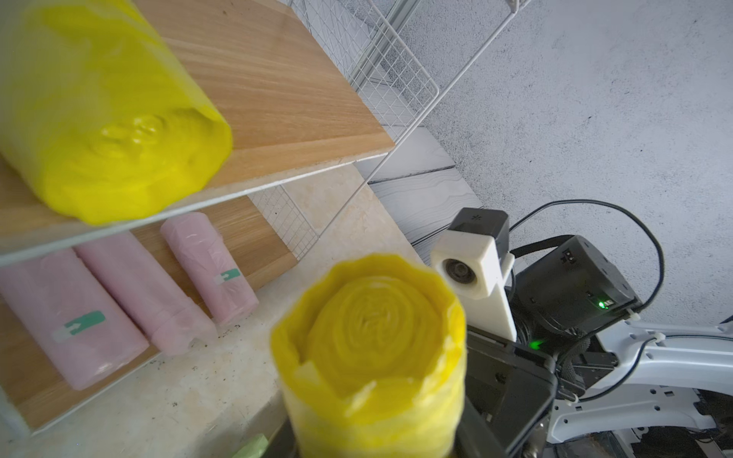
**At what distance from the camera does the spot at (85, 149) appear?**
7.1 cm

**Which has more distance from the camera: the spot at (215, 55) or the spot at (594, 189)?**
the spot at (594, 189)

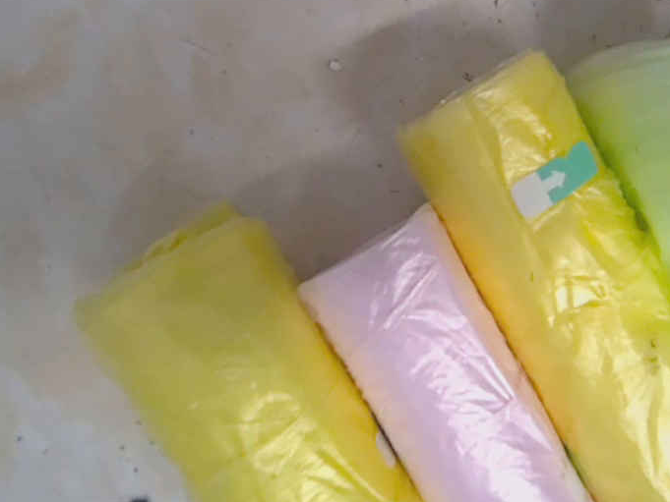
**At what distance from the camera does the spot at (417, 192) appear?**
22.1 cm

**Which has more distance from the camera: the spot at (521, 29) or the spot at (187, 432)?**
the spot at (521, 29)

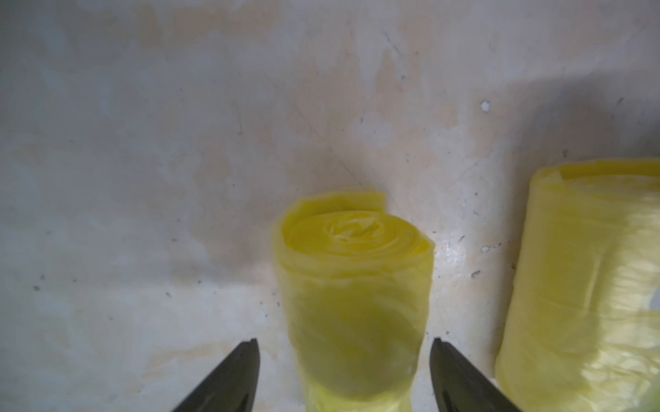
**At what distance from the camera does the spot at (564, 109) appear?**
9.6 cm

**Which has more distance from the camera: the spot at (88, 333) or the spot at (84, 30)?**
the spot at (88, 333)

